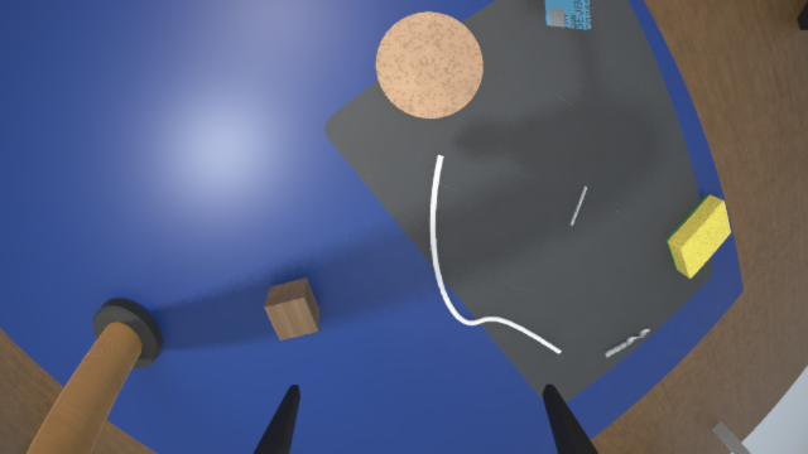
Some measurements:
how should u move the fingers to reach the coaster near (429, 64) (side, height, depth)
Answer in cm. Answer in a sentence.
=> The fingertips need to go 1.8 cm right, 8.0 cm up and 27.4 cm forward.
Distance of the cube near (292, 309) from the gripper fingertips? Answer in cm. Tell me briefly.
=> My estimate: 25.7 cm.
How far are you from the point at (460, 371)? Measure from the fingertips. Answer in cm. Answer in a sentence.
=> I estimate 37.3 cm.
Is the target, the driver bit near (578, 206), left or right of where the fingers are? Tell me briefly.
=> Right for the driver bit near (578, 206).
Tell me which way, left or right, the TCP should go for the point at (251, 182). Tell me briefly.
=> Left, I think.
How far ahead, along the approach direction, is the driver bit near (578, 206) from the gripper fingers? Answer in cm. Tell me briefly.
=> 28.6 cm ahead.
